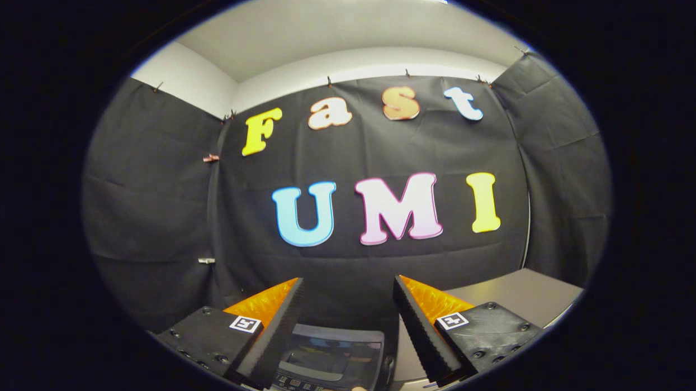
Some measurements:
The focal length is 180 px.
Prompt: Report the depth value at the spot at pixel 290,222. Answer in metres. Tell me briefly.
Response: About 0.671 meters.

Prompt: Report the depth value at the spot at pixel 239,134. Answer in metres. Tell me briefly.
Response: About 0.878 meters.

Prompt: Report the depth value at the spot at pixel 387,239. Answer in metres. Tell me briefly.
Response: About 0.582 meters.

